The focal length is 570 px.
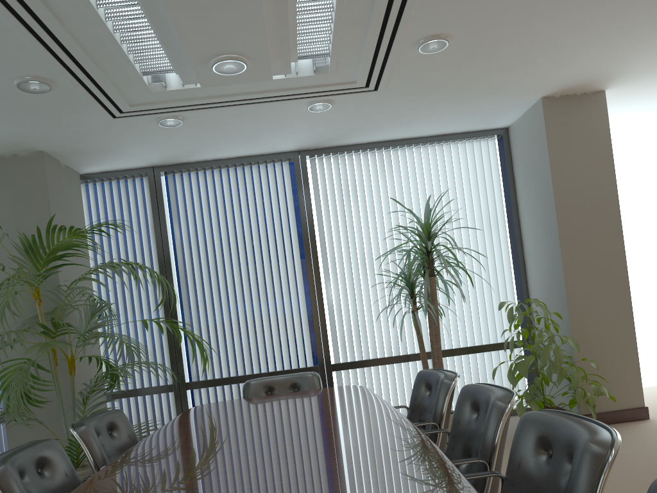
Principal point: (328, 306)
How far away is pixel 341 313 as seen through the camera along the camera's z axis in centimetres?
601

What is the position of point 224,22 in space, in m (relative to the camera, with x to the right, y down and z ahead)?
(-0.53, -1.44, 2.87)

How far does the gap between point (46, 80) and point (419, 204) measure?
3706 millimetres

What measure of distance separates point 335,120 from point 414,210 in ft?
4.79

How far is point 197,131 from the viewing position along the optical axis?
196 inches

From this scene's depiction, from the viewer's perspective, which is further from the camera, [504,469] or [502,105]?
[502,105]

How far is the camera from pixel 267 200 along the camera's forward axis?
601cm

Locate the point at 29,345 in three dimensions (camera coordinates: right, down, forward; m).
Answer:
(-2.61, 0.34, 4.95)

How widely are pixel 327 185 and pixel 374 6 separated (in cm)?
289

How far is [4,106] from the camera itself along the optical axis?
3.97 metres

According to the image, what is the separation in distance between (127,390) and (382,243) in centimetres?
307

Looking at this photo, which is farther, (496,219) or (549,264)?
(496,219)

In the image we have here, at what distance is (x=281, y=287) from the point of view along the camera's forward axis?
605 centimetres

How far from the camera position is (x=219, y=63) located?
3255 millimetres

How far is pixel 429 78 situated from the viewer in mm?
4411

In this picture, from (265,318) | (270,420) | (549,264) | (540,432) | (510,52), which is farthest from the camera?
(265,318)

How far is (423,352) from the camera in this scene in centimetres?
529

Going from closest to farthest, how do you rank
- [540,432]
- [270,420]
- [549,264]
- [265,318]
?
1. [540,432]
2. [270,420]
3. [549,264]
4. [265,318]

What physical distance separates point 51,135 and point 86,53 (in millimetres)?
1510

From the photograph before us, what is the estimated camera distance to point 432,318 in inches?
204

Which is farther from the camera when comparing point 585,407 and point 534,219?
point 534,219

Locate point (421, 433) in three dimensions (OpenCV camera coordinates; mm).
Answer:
(414, 566, 2524)

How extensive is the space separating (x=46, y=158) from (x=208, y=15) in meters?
2.93
